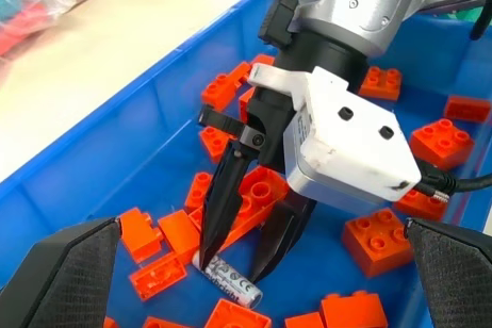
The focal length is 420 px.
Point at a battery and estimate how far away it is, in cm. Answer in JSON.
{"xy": [219, 273], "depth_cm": 23.2}
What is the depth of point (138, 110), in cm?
28.8
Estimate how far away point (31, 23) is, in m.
0.44
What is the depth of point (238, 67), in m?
0.36
